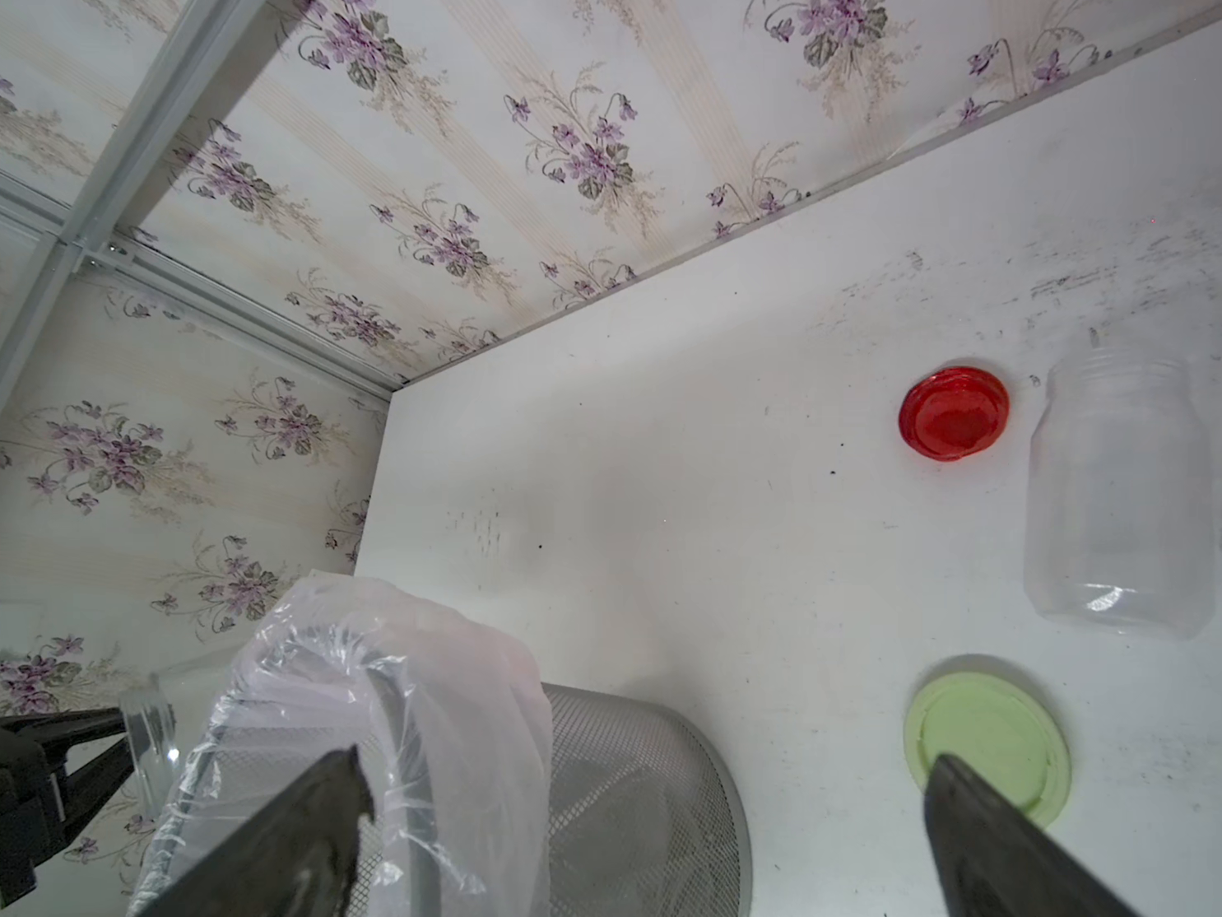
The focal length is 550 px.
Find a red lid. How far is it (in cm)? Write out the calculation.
Location: (959, 406)
Endpoints: (934, 374), (973, 452)
Size in pixels = √((973 - 934)² + (452 - 374)²) = 87 px
Physical size ≈ 5.7 cm
Distance from the camera = focal length · physical size / size in pixels = 550 · 5.7 / 87 = 36.0 cm
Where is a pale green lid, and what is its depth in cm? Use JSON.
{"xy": [975, 718], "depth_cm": 32.1}
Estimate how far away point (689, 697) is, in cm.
43.0
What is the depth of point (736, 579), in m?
0.437
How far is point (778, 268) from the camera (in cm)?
51.0
